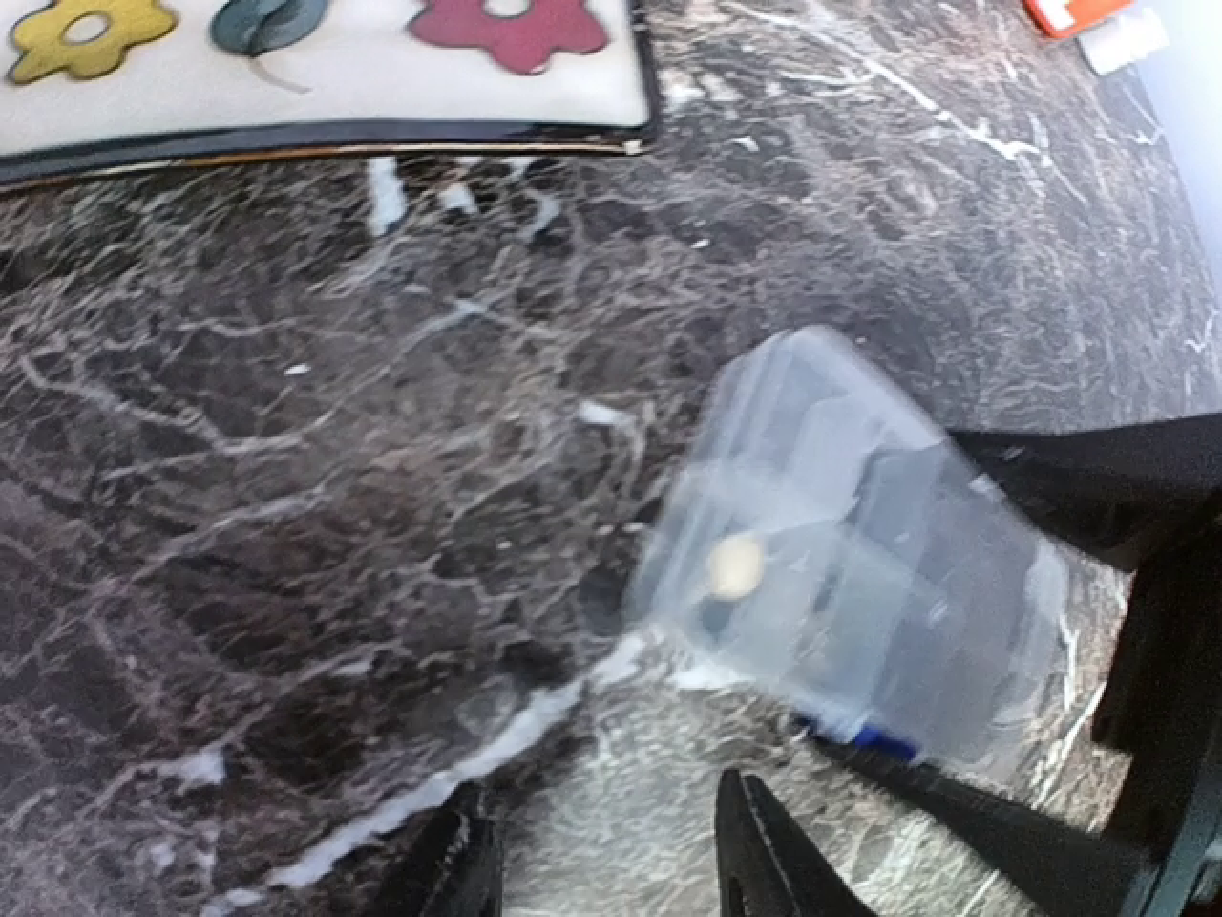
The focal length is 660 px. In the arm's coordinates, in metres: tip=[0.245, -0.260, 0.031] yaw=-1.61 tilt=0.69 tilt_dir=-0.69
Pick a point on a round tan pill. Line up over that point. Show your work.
Round tan pill: at (736, 558)
Going straight down, the gripper lands at: (558, 769)
Gap right in the picture ≈ 0.038 m
Gap up in the picture ≈ 0.038 m
Picture right, in the arm's axes = (cos(yaw), sin(yaw)) = (cos(-1.61), sin(-1.61)) = (-0.039, -0.999)
Picture up, in the arm's axes = (-sin(yaw), cos(yaw)) = (0.999, -0.039)
Move = gap right × picture right + gap up × picture up = 0.038 × (-0.039, -0.999) + 0.038 × (0.999, -0.039) = (0.036, -0.039) m
Target = tip + move = (0.245, -0.260) + (0.036, -0.039) = (0.281, -0.299) m
Length of the move = √(0.036² + (-0.039)²) = 0.053 m
Lined up before the move (within 0.02 m)? 0.053 ≥ 0.02, so no
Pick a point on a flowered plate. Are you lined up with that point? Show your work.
Flowered plate: at (117, 85)
Going straight down, the gripper lands at: (558, 769)
Gap right in the picture ≈ -0.083 m
Gap up in the picture ≈ 0.114 m
Picture right, in the arm's axes = (cos(yaw), sin(yaw)) = (cos(-1.61), sin(-1.61)) = (-0.039, -0.999)
Picture up, in the arm's axes = (-sin(yaw), cos(yaw)) = (0.999, -0.039)
Move = gap right × picture right + gap up × picture up = -0.083 × (-0.039, -0.999) + 0.114 × (0.999, -0.039) = (0.117, 0.078) m
Target = tip + move = (0.245, -0.260) + (0.117, 0.078) = (0.362, -0.182) m
Length of the move = √(0.117² + 0.078²) = 0.141 m
Lined up (within 0.02 m)? 0.141 ≥ 0.02, so no
